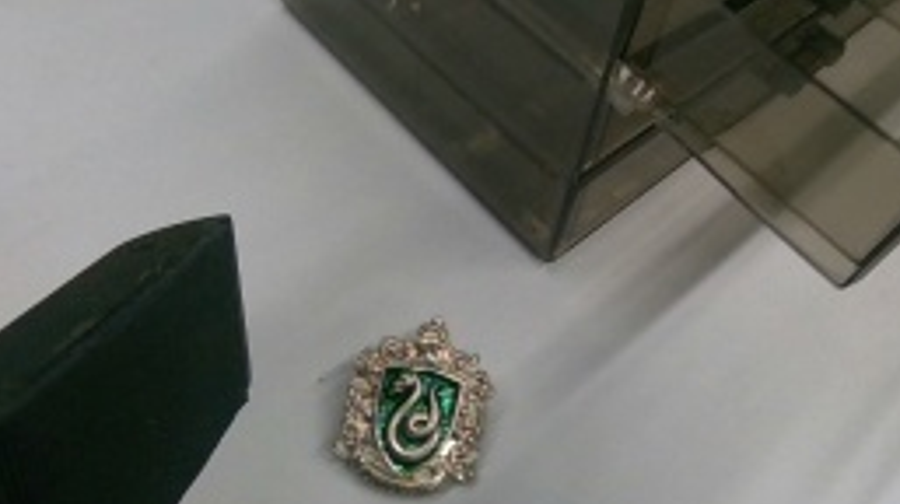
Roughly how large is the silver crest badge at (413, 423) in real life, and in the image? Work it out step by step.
True size ~ 3.9 cm
Edges: (397, 489), (439, 319)
Apparent size = sqrt((439 - 397)**2 + (489 - 319)**2) = 175 px
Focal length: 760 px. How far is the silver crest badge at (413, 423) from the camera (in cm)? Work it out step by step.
Depth = focal length * true size / apparent size = 760 * 3.9 / 175 = 16.9 cm
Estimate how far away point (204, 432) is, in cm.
7.9
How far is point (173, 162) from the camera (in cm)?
21.6
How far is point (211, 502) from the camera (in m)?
0.17
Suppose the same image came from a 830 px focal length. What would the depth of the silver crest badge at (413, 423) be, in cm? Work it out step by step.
Depth = focal length * true size / apparent size = 830 * 3.9 / 175 = 18.5 cm
